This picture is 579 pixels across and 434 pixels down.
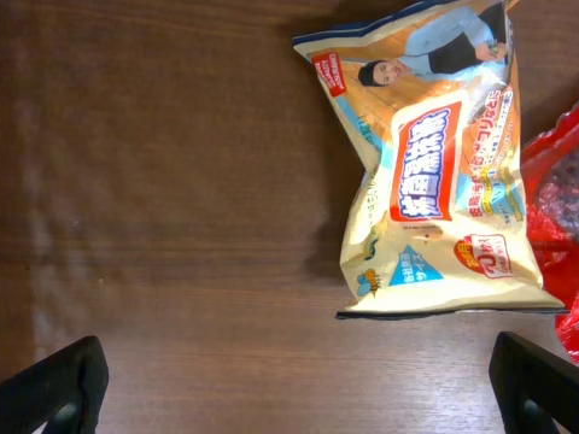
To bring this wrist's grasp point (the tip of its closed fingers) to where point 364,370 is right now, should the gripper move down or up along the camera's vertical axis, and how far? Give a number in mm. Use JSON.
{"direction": "down", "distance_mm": 89}

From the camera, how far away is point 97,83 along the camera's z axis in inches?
10.38

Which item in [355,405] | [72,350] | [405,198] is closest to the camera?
[72,350]

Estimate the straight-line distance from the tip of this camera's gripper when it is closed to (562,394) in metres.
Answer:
0.055

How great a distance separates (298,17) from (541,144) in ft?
0.614

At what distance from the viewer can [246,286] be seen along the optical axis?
0.294 m

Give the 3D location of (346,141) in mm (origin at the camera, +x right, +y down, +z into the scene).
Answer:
(41, -53, 275)

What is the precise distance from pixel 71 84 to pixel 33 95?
1.06 inches

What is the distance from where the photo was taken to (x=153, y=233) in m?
0.285

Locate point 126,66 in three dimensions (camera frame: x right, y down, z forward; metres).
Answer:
(-0.108, -0.100, 0.262)

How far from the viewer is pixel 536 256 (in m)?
0.276

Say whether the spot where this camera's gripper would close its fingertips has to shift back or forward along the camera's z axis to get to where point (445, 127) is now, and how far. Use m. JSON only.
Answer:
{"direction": "forward", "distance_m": 0.135}

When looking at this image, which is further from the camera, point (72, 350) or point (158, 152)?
point (158, 152)

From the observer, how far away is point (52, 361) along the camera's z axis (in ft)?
0.259

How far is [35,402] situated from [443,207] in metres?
0.238

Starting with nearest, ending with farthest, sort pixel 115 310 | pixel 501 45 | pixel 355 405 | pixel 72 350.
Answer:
pixel 72 350 → pixel 501 45 → pixel 115 310 → pixel 355 405

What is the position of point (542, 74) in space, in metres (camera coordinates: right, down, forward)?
(0.178, -0.101, 0.268)

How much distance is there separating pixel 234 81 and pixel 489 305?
0.223 m

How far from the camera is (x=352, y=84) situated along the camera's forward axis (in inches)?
8.83

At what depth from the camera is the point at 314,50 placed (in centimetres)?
23.7

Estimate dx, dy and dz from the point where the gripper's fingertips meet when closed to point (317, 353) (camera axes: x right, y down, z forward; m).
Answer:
(0.020, 0.074, 0.212)

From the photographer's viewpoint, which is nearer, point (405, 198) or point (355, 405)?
point (405, 198)

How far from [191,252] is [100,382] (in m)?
0.195

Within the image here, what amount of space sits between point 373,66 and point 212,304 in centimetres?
19.9

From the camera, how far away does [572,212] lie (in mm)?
255

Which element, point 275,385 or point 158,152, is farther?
point 275,385

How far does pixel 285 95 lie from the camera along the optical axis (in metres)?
0.268
